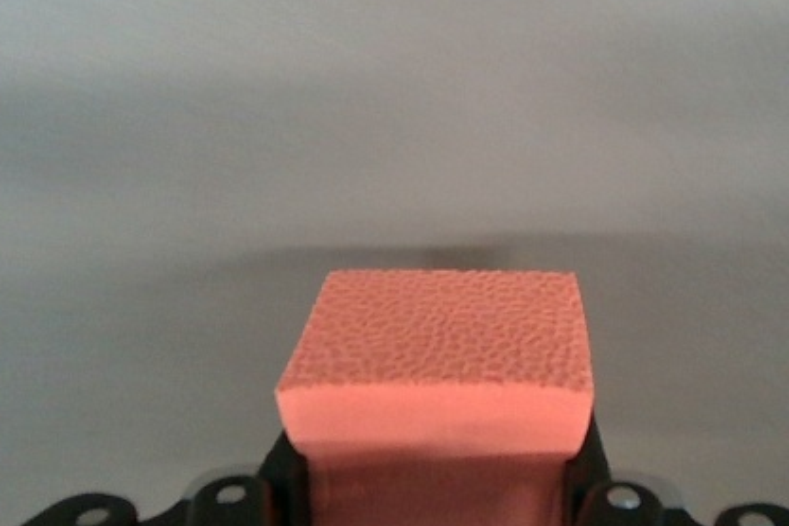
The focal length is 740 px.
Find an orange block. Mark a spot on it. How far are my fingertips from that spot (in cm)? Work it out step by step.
Where the fingertips would meet: at (446, 461), depth ≈ 16.4 cm
Orange block: at (434, 392), depth ≈ 13.1 cm
Ahead = object depth - fingertip depth = 13.1 - 16.4 = -3.3 cm
Right of the fingertips ≈ 0.0 cm
Down from the fingertips ≈ -2.5 cm
Total distance = sqrt(ahead^2 + right^2 + down^2) = sqrt((-3.3)^2 + 0.0^2 + (-2.5)^2) = 4.1 cm
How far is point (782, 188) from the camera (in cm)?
21.8
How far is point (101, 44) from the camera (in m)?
0.210
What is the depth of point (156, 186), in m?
0.220
